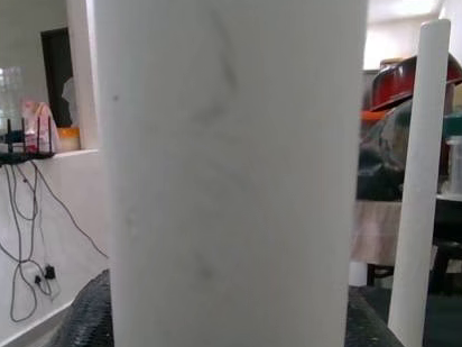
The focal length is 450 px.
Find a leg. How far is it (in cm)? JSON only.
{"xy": [230, 239], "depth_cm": 5.8}
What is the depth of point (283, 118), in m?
0.059
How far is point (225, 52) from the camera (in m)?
0.057
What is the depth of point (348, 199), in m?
0.064
